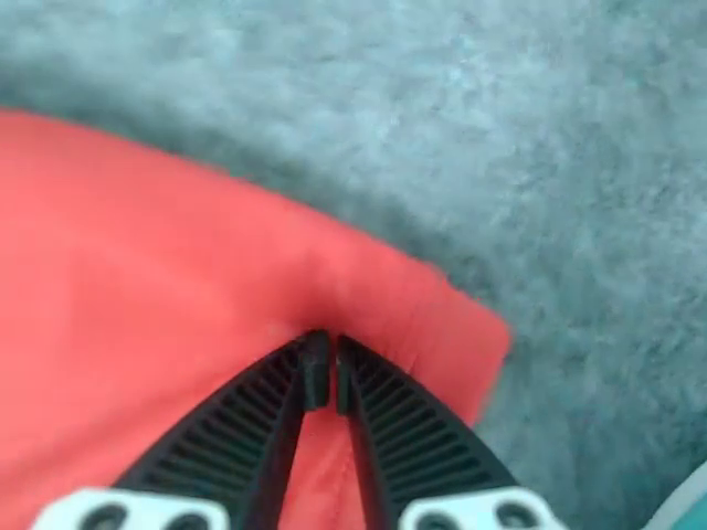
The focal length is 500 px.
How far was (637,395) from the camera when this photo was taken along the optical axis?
0.144 metres

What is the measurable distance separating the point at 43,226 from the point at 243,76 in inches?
2.20

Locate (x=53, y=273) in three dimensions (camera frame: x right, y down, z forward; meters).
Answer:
(-0.071, 0.002, 0.114)

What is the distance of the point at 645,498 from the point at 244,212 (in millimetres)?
147

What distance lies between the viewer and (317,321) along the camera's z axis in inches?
5.00

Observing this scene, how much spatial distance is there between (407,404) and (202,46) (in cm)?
9.0

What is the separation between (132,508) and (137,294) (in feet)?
0.193

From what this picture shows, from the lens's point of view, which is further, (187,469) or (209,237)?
(209,237)

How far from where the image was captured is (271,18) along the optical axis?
4.40 inches

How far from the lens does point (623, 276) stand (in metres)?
0.135

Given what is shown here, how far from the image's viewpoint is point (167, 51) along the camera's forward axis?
0.111 metres

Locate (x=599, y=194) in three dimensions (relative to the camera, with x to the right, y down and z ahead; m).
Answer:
(0.061, -0.018, 0.129)

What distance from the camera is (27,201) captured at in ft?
0.359

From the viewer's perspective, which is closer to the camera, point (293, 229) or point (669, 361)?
point (293, 229)

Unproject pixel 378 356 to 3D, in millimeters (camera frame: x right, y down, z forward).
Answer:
(3, 21, 118)

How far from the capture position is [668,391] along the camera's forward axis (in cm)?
14.5

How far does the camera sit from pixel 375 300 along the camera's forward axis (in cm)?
12.3

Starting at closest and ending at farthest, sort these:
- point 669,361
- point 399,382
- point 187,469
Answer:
point 187,469 < point 399,382 < point 669,361

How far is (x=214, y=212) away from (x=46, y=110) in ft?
0.141

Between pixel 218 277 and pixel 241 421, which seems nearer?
pixel 241 421

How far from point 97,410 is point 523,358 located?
0.111 meters

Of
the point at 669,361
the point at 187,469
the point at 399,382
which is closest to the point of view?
the point at 187,469

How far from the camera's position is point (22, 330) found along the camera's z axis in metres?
0.117
